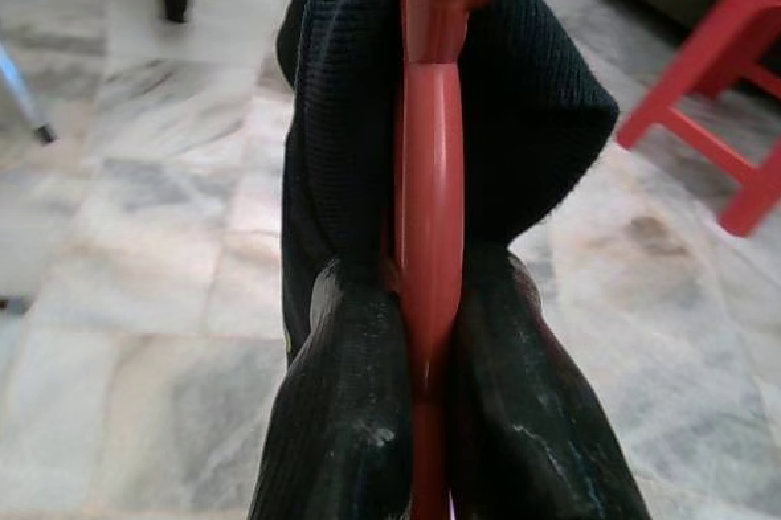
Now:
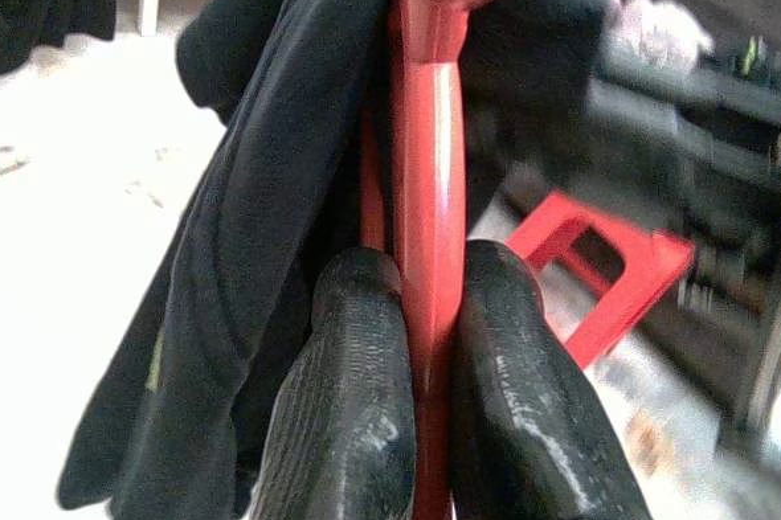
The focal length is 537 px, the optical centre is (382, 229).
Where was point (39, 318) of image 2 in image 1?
[210, 207]
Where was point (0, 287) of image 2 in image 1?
[175, 184]
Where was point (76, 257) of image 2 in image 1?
[230, 150]
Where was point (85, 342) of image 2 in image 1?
[252, 223]
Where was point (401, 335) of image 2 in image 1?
on the gripper
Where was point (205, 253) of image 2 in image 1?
moved
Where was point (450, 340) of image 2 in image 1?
on the gripper
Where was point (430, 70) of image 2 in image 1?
moved
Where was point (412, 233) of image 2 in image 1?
moved
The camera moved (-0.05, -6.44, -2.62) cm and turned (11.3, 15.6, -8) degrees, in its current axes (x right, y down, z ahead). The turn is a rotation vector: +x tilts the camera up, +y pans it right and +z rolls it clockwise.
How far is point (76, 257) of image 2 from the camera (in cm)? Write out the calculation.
In image 1: (230, 150)
Lens distortion: small
Without the rotation = (230, 150) rotated by (-11.3, -15.6, 8) degrees = (65, 220)
Parallax in y = 220 - 257 = -37 px
Pixels from centre = 220 - 229 = -9 px
Depth = (focal length * move down - pixels from centre * move ahead) / parallax = (537 * (-6.44) - (-9) * (-2.62)) / (-37) = (-3458.28 - 23.58) / (-37) = -3481.86 / (-37) = 94.1 cm
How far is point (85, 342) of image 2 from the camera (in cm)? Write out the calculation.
In image 1: (252, 223)
Lens distortion: small
Without the rotation = (252, 223) rotated by (-11.3, -15.6, 8) degrees = (73, 304)
Parallax in y = 304 - 342 = -38 px
Pixels from centre = 304 - 229 = 75 px
Depth = (focal length * move down - pixels from centre * move ahead) / parallax = (537 * (-6.44) - 75 * (-2.62)) / (-38) = (-3458.28 - (-196.5)) / (-38) = -3261.78 / (-38) = 85.8 cm
